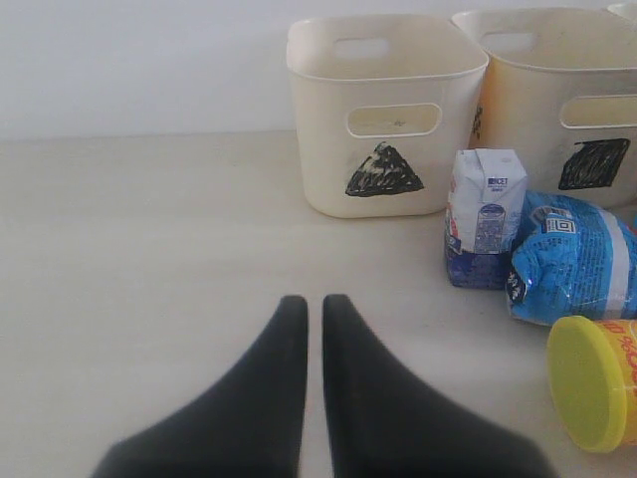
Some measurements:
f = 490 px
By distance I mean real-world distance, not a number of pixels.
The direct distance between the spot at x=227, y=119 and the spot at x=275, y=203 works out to 21.5 cm.
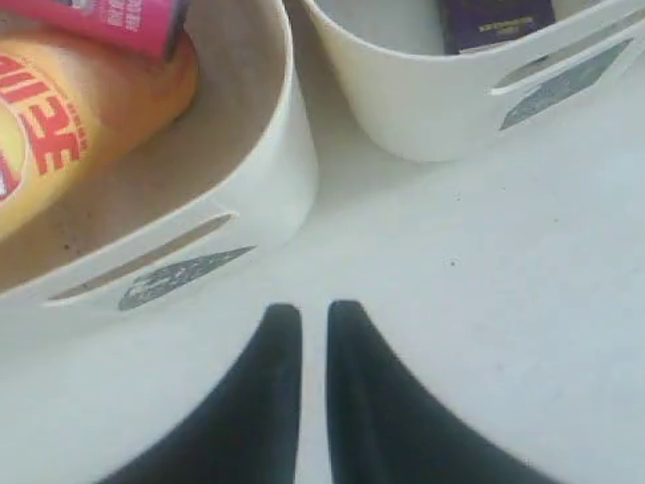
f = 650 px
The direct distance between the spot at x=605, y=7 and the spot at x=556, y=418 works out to 19.4 cm.
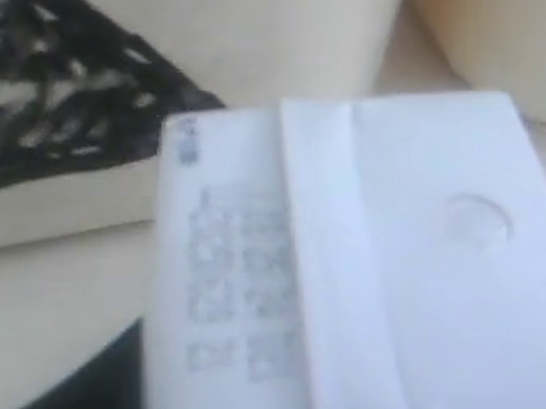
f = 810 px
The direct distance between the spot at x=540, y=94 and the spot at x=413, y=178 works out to 14.9 cm.
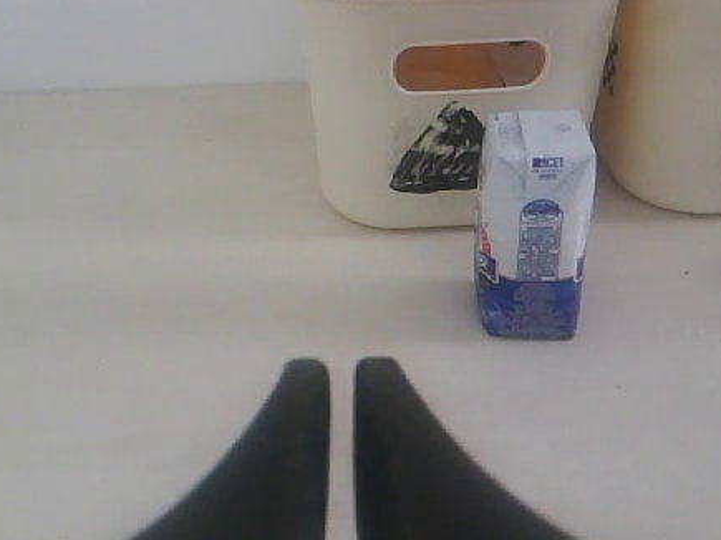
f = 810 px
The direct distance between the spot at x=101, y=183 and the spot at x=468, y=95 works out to 26.5 cm.
